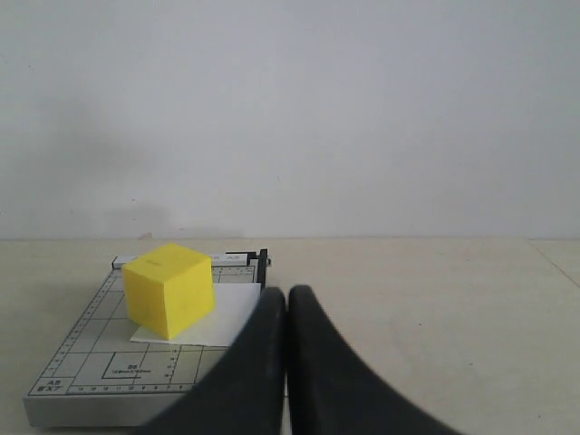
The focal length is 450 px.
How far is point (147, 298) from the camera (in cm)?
41.5
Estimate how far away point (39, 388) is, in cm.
36.1
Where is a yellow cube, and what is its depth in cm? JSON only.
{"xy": [169, 287], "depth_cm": 40.2}
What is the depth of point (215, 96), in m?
0.62
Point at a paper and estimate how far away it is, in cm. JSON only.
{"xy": [225, 318], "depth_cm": 44.5}
